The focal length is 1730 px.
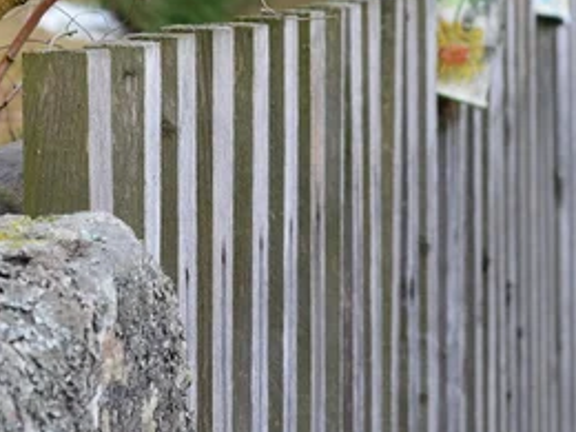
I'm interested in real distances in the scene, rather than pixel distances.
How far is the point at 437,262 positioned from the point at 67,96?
133cm

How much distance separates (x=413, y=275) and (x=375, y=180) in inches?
10.0

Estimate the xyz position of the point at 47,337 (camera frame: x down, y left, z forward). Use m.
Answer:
(0.10, 0.19, 1.39)

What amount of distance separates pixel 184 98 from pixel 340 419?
708mm

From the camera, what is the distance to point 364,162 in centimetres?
267

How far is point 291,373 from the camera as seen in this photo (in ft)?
7.72

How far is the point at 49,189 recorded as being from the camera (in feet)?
6.16

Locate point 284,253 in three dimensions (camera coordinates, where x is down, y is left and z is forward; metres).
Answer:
(0.05, 0.00, 2.32)

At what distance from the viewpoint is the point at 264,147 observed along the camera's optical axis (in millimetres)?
2250

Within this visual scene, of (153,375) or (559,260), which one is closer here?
(153,375)

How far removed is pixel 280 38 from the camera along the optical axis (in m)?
2.29

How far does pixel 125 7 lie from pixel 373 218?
3401 millimetres

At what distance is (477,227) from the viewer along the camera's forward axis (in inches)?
130

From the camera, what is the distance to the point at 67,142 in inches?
73.4

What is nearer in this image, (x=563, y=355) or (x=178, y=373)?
(x=178, y=373)

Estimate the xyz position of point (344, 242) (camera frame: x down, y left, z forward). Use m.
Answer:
(0.04, -0.08, 2.56)

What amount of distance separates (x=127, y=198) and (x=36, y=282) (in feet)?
1.58

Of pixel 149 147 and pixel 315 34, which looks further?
pixel 315 34

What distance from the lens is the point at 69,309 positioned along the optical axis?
144 centimetres

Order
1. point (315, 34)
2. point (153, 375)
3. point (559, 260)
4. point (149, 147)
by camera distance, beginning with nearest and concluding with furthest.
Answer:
point (153, 375), point (149, 147), point (315, 34), point (559, 260)

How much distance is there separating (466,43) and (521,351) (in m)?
0.77

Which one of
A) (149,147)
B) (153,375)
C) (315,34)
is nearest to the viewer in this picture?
(153,375)

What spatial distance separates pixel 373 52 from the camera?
269cm
